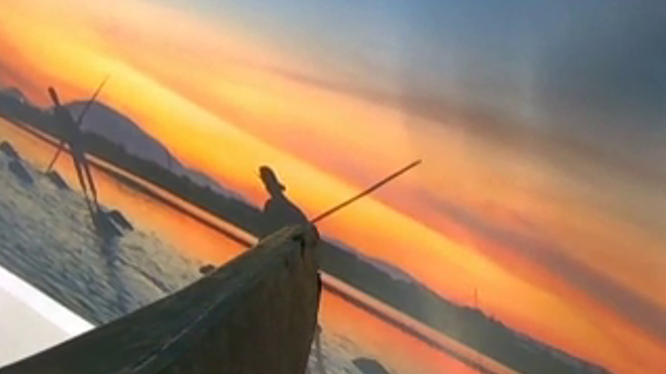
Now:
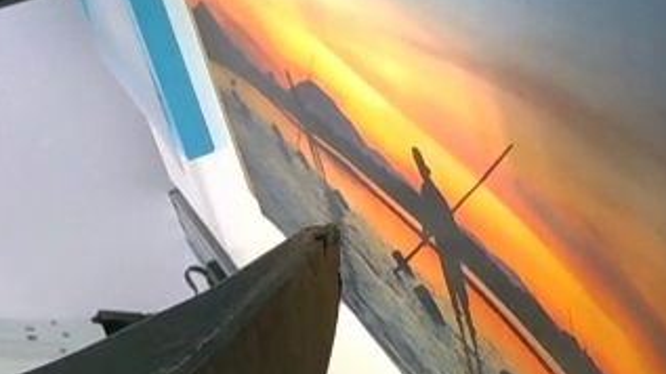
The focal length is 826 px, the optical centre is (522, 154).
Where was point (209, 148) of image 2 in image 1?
out of view
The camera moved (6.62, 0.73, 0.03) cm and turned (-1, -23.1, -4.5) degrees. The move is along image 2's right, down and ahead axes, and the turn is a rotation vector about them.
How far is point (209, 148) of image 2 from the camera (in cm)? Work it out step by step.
In image 1: out of view, so can't triangulate
Depth by eye ≈ 59.8 cm
